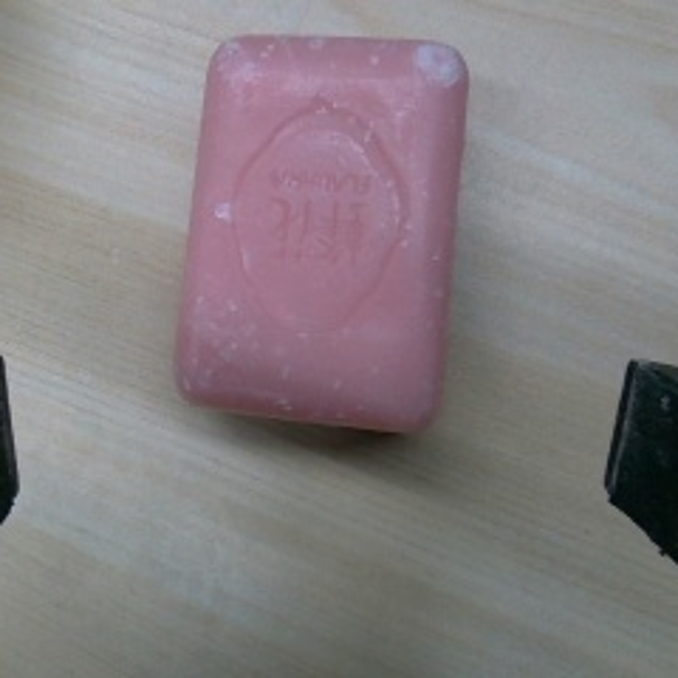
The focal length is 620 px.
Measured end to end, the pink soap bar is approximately 2.9 in.
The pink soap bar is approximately 1.9 in in width.
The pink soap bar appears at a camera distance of 4.6 in.
